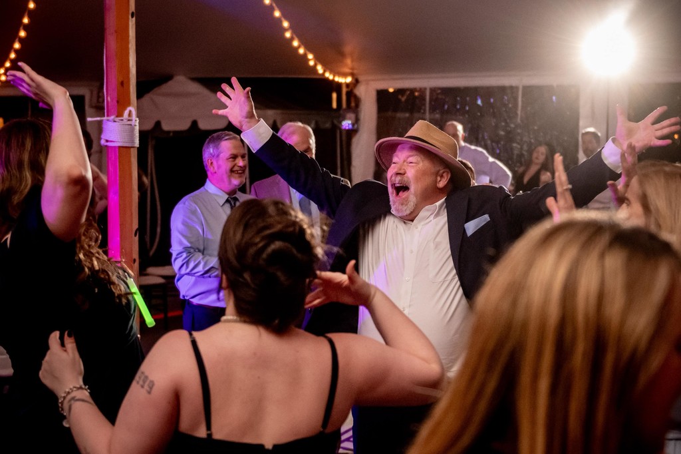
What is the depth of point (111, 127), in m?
2.61
